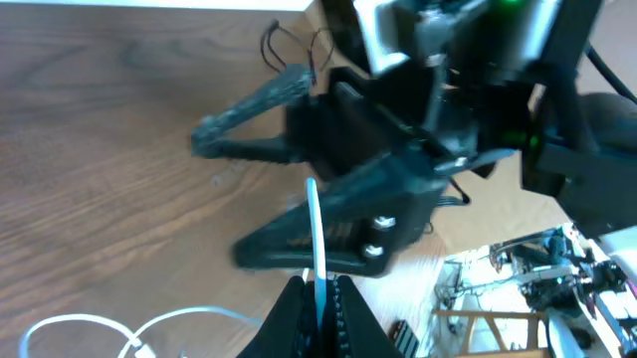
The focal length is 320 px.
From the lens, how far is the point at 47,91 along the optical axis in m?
0.385

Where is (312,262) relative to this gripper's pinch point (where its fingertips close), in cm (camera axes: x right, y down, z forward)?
(-0.3, 0.3, 5.0)

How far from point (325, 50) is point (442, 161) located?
837 mm

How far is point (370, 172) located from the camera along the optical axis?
0.432 feet

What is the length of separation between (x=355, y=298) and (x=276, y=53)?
738 millimetres

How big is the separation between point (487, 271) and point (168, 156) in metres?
3.247

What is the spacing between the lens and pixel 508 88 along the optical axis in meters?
0.178

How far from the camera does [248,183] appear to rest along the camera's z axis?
1.779 feet

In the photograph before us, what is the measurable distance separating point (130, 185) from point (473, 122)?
0.404 meters

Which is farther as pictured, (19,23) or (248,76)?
(248,76)

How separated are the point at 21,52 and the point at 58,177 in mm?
164

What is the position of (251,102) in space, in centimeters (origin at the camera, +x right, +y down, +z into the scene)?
(-3.9, -4.2, 18.0)

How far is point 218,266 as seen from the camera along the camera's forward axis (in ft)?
1.480

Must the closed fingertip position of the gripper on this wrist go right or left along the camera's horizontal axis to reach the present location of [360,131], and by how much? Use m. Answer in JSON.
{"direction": "right", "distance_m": 0.021}

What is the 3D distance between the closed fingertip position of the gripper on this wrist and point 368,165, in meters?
0.059

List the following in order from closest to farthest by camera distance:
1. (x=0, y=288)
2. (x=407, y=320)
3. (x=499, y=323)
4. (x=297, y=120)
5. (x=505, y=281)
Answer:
1. (x=297, y=120)
2. (x=0, y=288)
3. (x=407, y=320)
4. (x=499, y=323)
5. (x=505, y=281)

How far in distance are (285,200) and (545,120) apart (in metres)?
0.459

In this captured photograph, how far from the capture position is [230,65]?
0.619 meters

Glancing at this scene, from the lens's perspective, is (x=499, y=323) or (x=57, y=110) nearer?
(x=57, y=110)

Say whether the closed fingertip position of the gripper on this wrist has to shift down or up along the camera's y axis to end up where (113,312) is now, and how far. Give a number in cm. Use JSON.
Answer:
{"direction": "down", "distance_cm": 11.2}

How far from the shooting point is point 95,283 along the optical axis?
348 mm

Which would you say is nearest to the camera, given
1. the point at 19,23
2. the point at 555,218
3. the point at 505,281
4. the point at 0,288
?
the point at 0,288

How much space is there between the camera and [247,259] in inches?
5.14

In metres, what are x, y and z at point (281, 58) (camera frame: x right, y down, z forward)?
(-0.091, -0.278, 0.741)

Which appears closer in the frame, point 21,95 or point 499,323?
point 21,95

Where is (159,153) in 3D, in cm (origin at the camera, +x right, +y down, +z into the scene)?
(-22.7, -3.6, 45.4)

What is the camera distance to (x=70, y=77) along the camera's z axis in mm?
409
